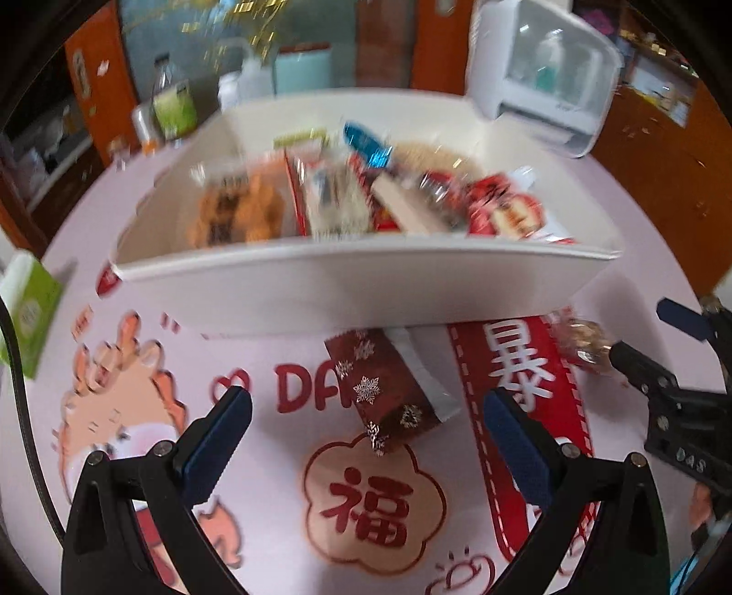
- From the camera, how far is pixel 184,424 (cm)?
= 14.6
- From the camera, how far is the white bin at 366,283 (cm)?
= 13.4
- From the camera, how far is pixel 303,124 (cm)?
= 25.6
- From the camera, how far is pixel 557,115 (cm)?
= 29.9
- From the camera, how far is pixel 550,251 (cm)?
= 11.5
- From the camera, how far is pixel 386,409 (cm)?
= 14.2
